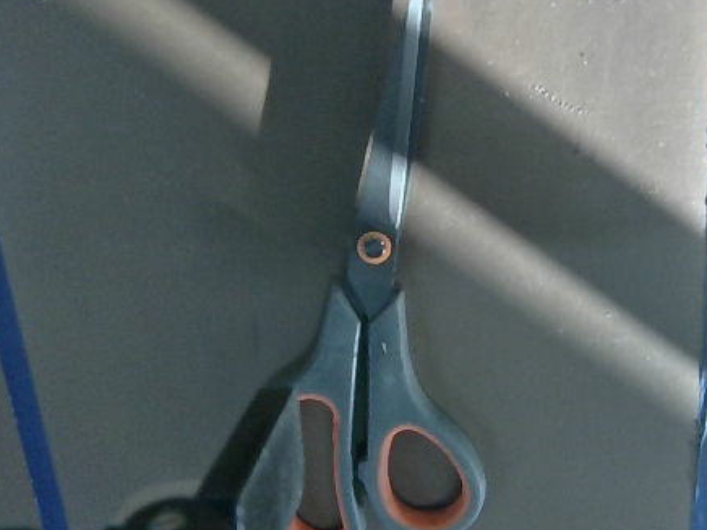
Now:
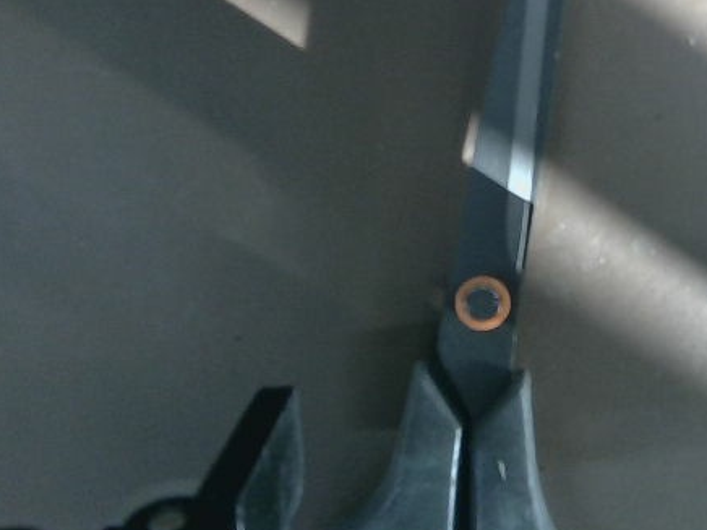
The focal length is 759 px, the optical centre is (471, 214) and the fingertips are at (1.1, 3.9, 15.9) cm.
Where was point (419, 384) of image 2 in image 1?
[335, 296]
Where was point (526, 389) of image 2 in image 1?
[401, 300]
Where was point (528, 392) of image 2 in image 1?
[402, 302]
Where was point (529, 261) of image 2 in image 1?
[404, 224]
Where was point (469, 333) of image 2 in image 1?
[366, 265]
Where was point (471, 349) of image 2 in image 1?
[367, 275]
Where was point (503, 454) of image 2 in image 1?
[385, 338]
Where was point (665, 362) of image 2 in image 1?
[489, 286]
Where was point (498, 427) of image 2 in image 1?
[383, 322]
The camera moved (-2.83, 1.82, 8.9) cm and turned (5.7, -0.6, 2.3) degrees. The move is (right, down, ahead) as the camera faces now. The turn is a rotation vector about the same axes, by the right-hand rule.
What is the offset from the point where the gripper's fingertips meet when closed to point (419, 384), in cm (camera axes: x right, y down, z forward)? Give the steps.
Match in image 1: (335, 296)
Lens distortion: small
Without the rotation = (335, 296) rotated by (-5.7, 0.6, -2.3) degrees = (346, 379)
Disparity in x = 346 - 419 = -73 px
Pixels from centre = 346 - 471 = -125 px
Depth = (focal length * move right - pixels from centre * move ahead) / disparity = (759 * (-2.83) - (-125) * 8.9) / (-73) = (-2147.97 - (-1112.5)) / (-73) = -1035.47 / (-73) = 14.2 cm
Right of the camera = (x - centre x) * depth / focal length = (419 - 471) * 14.2 / 759 = -1.0 cm
Down from the camera = (y - centre y) * depth / focal length = (384 - 214) * 14.2 / 759 = 3.2 cm
From the fingertips = (right, down, depth) - fingertips = (-1.0, 3.2, 14.2) - (1.1, 3.9, 15.9) = (-2.1, -0.7, -1.7) cm
Would the fingertips close on that exact spot? maybe
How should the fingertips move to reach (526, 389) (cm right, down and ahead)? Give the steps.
Match in image 1: (401, 300)
Lens distortion: small
Without the rotation = (401, 300) rotated by (-5.7, 0.6, -2.3) degrees = (413, 380)
Disparity in x = 413 - 526 = -113 px
Pixels from centre = 413 - 471 = -58 px
Depth = (focal length * move right - pixels from centre * move ahead) / disparity = (759 * (-2.83) - (-58) * 8.9) / (-113) = (-2147.97 - (-516.2)) / (-113) = -1631.77 / (-113) = 14.4 cm
Right of the camera = (x - centre x) * depth / focal length = (526 - 471) * 14.4 / 759 = 1.0 cm
Down from the camera = (y - centre y) * depth / focal length = (389 - 214) * 14.4 / 759 = 3.3 cm
From the fingertips = (right, down, depth) - fingertips = (1.0, 3.3, 14.4) - (1.1, 3.9, 15.9) = (-0.1, -0.6, -1.5) cm
Would the fingertips close on that exact spot? yes
